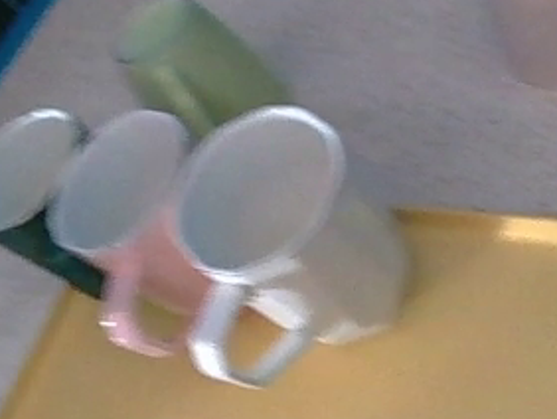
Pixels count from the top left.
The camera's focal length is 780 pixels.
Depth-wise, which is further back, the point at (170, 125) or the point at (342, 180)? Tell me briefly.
Probably the point at (170, 125).
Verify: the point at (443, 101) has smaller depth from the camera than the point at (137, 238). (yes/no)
no
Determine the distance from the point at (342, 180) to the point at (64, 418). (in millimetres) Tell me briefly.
~260 mm
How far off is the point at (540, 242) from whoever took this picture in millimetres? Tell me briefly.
Roughly 379 mm from the viewpoint.
